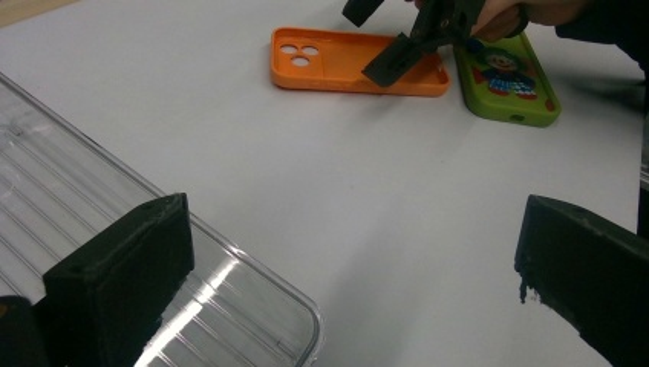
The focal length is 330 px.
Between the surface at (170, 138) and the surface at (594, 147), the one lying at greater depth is the surface at (594, 147).
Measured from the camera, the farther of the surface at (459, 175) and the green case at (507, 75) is the green case at (507, 75).
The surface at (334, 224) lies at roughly 199 mm from the camera.
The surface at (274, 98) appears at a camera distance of 261 mm.
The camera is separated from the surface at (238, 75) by 274 mm.
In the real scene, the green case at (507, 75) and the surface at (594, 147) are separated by 90 mm, point to point.
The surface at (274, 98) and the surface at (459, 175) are 150 mm apart.
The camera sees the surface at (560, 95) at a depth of 302 mm.
